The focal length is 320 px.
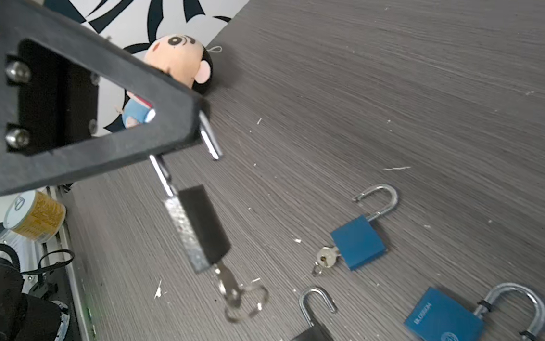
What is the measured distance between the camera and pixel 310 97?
1.446ft

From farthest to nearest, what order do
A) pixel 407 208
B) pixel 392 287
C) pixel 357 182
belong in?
pixel 357 182 → pixel 407 208 → pixel 392 287

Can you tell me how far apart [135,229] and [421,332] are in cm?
35.9

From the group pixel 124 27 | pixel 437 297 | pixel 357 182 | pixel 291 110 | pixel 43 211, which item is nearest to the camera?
pixel 437 297

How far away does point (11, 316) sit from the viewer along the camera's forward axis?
317 millimetres

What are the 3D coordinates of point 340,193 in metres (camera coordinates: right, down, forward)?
(0.066, 0.024, 0.350)

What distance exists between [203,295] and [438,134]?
0.285 m

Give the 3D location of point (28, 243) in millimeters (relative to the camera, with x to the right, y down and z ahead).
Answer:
(-440, 124, 517)

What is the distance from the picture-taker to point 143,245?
1.375ft

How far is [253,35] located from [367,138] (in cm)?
30.3

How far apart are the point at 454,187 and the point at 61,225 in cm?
56.8

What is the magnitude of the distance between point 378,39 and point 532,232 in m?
0.269

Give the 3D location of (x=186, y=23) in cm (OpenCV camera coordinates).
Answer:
(-17.9, -27.6, 64.2)

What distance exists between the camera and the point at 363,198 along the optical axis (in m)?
0.339

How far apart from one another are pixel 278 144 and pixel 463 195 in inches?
7.80

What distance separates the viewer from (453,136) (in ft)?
1.114

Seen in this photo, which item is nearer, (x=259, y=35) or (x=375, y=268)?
(x=375, y=268)

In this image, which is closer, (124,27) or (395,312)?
(395,312)

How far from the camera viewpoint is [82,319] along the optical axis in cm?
38.9

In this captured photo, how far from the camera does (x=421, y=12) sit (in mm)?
443

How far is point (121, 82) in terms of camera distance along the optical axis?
103mm

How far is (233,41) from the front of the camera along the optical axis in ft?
1.926

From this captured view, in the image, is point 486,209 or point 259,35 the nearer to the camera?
point 486,209
